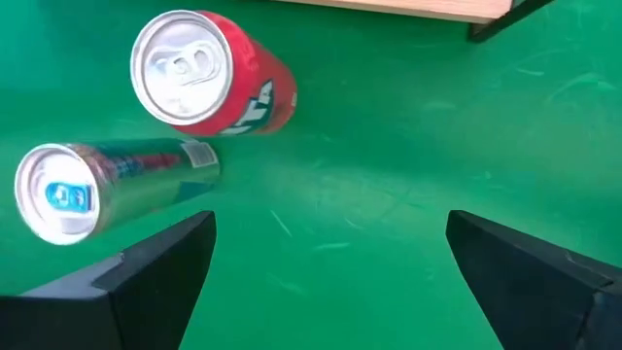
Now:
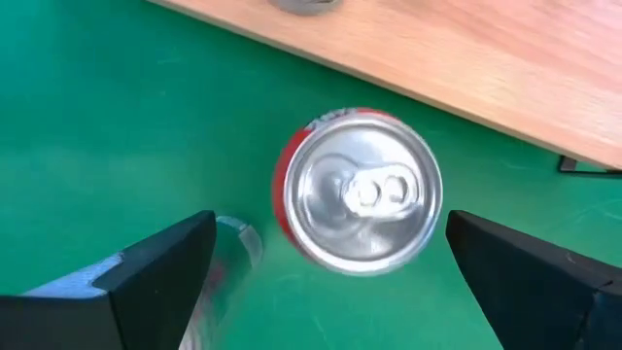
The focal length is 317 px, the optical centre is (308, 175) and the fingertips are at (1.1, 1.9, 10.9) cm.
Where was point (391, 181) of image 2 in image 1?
[198, 55]
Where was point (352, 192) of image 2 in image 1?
[170, 68]
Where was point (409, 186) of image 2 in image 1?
[208, 54]
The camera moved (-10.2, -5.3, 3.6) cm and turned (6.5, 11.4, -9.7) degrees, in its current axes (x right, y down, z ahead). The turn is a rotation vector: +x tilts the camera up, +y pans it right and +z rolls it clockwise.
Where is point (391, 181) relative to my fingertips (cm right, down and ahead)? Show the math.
In image 1: (198, 55)
Lens distortion: small
With the camera's turn undone = (198, 55) rotated by (-6.5, -11.4, 9.7) degrees = (148, 63)
Parallax in x = 148 - 391 = -243 px
Pixels from centre = 148 - 308 = -160 px
Depth = (focal length * move right - pixels from centre * move ahead) / parallax = (317 * (-10.2) - (-160) * 3.6) / (-243) = (-3233.4 - (-576)) / (-243) = -2657.4 / (-243) = 10.9 cm
Right of the camera = (x - centre x) * depth / focal length = (391 - 308) * 10.9 / 317 = 2.9 cm
Down from the camera = (y - centre y) * depth / focal length = (181 - 175) * 10.9 / 317 = 0.2 cm
From the fingertips = (right, down, depth) - fingertips = (2.9, 0.2, 10.9) - (1.1, 1.9, 10.9) = (1.8, -1.7, 0.0) cm
Between the fingers? maybe
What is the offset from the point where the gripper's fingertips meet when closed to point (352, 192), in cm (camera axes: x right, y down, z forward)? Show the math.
In image 1: (170, 68)
Lens distortion: small
With the camera's turn undone = (170, 68) rotated by (-6.5, -11.4, 9.7) degrees = (114, 69)
Parallax in x = 114 - 352 = -238 px
Pixels from centre = 114 - 308 = -194 px
Depth = (focal length * move right - pixels from centre * move ahead) / parallax = (317 * (-10.2) - (-194) * 3.6) / (-238) = (-3233.4 - (-698.4)) / (-238) = -2535 / (-238) = 10.7 cm
Right of the camera = (x - centre x) * depth / focal length = (352 - 308) * 10.7 / 317 = 1.5 cm
Down from the camera = (y - centre y) * depth / focal length = (192 - 175) * 10.7 / 317 = 0.6 cm
From the fingertips = (right, down, depth) - fingertips = (1.5, 0.6, 10.7) - (1.1, 1.9, 10.9) = (0.4, -1.3, -0.2) cm
Between the fingers? maybe
